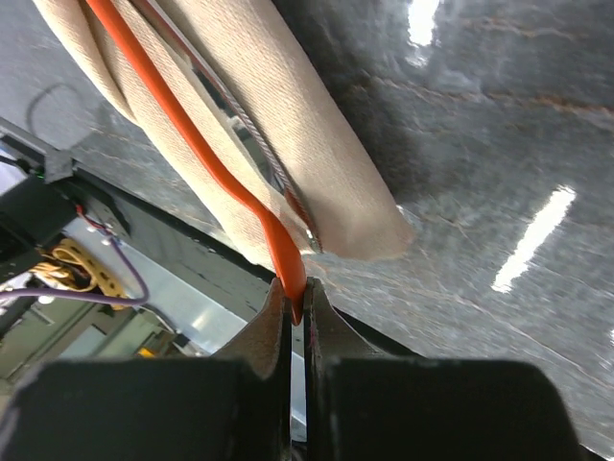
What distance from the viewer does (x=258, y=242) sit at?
0.534ft

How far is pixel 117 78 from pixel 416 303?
158mm

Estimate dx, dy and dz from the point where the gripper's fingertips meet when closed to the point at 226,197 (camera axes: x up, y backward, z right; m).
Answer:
(0.035, -0.009, -0.031)

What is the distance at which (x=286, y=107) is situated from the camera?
0.102 m

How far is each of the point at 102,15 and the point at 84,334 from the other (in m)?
6.578

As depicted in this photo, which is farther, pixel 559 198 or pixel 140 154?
pixel 140 154

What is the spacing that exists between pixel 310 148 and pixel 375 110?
24mm

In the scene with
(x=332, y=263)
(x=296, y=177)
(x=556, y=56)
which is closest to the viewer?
(x=556, y=56)

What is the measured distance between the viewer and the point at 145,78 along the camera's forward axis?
0.115 metres

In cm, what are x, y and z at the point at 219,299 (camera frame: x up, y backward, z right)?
(-6.9, -38.1, -8.7)

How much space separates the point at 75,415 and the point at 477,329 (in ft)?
0.548

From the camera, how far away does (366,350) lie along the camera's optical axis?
0.264ft

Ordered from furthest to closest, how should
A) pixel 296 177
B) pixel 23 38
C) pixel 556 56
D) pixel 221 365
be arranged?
pixel 23 38
pixel 296 177
pixel 556 56
pixel 221 365

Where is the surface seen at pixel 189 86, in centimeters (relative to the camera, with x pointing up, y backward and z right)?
(4.8, -12.3, -3.8)

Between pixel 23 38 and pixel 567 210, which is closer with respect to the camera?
pixel 567 210

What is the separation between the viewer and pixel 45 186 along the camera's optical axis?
15.05 inches

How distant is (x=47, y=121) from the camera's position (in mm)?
308

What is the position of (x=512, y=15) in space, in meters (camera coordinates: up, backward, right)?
(0.044, -0.077, 0.043)

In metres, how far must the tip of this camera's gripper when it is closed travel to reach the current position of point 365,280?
0.054

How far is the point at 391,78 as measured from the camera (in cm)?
10.2

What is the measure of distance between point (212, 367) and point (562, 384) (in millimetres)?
179

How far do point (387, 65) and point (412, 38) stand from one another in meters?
0.010

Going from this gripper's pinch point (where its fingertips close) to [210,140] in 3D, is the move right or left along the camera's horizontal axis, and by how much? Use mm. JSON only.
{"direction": "left", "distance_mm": 33}

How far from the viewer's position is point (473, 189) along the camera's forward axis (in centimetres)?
11.3

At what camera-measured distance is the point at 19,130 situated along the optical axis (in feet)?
1.262

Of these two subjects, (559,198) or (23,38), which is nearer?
(559,198)

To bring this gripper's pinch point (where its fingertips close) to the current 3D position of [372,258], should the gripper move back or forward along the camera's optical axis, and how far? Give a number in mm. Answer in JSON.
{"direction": "back", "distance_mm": 24}
